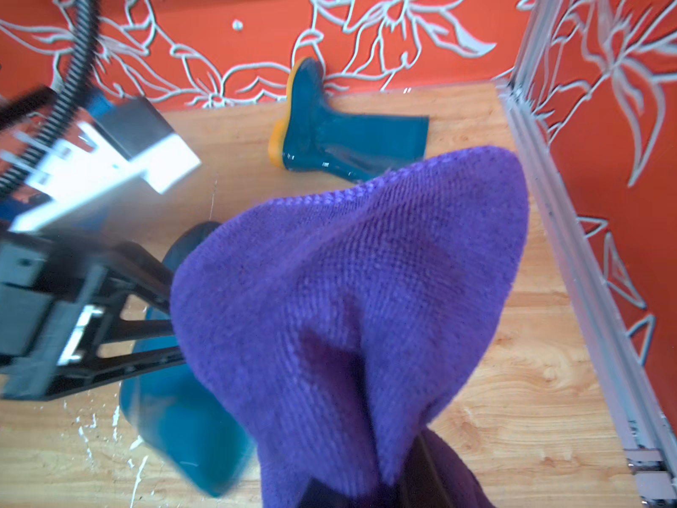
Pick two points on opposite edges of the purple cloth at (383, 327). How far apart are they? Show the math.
Real size: about 9.1 cm
Edge pixels: (174, 327), (497, 327)
Size in the image = 497 - 174 = 323 px
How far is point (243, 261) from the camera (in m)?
0.09
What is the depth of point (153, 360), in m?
0.17
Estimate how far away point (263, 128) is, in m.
0.59
